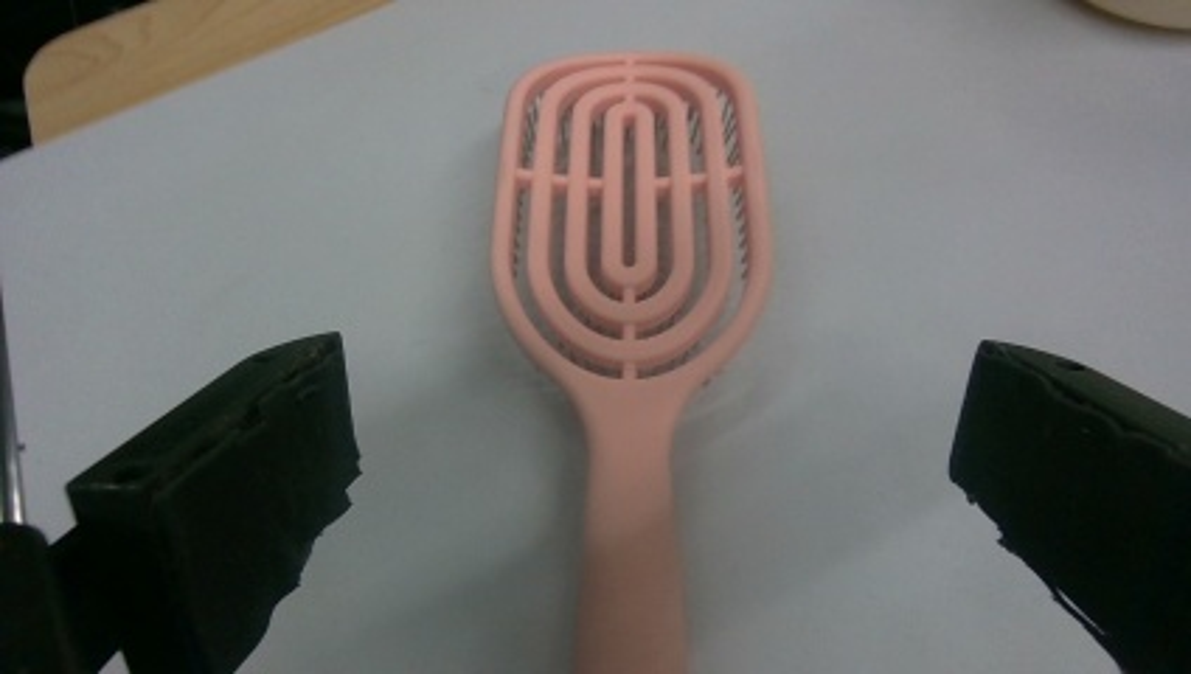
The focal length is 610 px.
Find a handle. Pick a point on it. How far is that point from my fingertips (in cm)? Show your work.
Where the fingertips would meet: at (651, 372), depth ~ 11.2 cm
Handle: at (630, 638), depth ~ 12.7 cm
Forward = object depth - fingertip depth = 12.7 - 11.2 = 1.5 cm
Right of the fingertips ~ -0.3 cm
Down from the fingertips ~ 5.7 cm
Distance = sqrt(forward**2 + right**2 + down**2) = sqrt(1.5**2 + (-0.3)**2 + 5.7**2) = 5.9 cm
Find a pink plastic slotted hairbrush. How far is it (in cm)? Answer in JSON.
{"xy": [630, 237], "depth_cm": 16.5}
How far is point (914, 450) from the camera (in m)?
0.163
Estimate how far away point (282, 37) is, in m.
0.277
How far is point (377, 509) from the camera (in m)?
0.169
